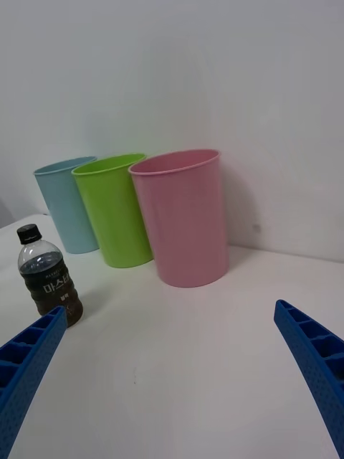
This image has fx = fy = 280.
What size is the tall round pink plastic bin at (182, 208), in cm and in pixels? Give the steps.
Physical span ≈ 26.4 cm
Edges: (173, 152), (185, 286)
Span in the image = √((185 - 173)² + (286 - 152)²) = 135 px
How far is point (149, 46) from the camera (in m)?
0.546
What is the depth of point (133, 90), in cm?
61.1
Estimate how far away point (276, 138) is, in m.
0.477
